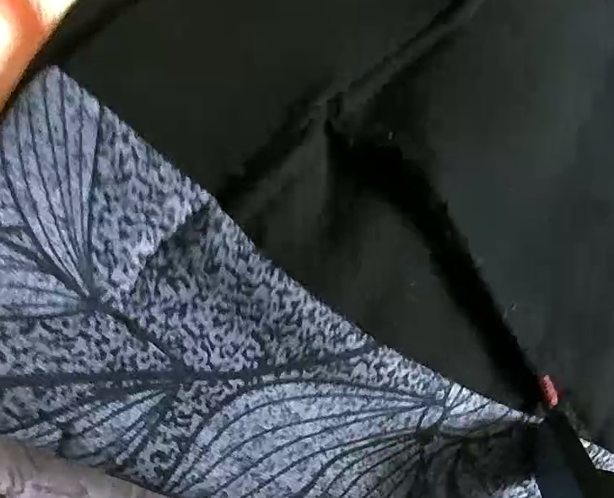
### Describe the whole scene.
This is a close-up of a grey-blue cloth with a dark leafy print beside a creased black material. A small red piece shows at the lower right near a dark pointed object, and a blurry orange-toned shape is in the upper left corner. A pale, textured surface is partly visible at the bottom left.

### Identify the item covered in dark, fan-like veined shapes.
It is a piece of grey-blue fabric with a leaf-like print.

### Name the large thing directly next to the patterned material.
A large black, creased sheet of what looks like fabric is next to it.

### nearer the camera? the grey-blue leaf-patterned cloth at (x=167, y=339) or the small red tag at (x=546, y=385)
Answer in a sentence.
Comparing the grey-blue leaf-patterned cloth at (x=167, y=339) with the small red tag at (x=546, y=385), the nearer to the camera is the grey-blue leaf-patterned cloth.

